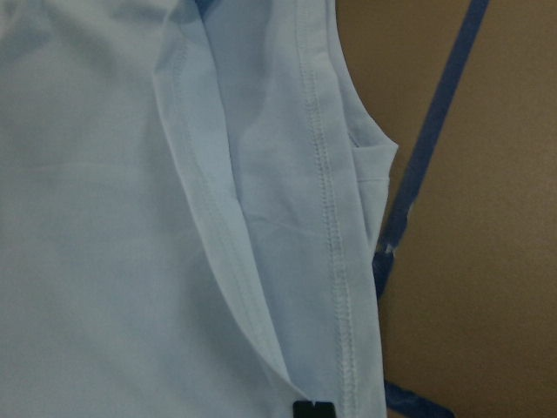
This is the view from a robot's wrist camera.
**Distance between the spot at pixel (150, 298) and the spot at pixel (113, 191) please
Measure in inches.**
2.7 inches

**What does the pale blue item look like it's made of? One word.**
Fabric

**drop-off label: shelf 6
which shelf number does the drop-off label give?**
The label says shelf 6.

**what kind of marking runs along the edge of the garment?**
Lines of stitching.

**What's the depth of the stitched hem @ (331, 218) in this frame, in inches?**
7.8 inches

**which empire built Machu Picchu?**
The Inca Empire.

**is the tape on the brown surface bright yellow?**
No, it's dark blue.

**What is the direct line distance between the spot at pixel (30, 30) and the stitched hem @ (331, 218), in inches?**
10.6 inches

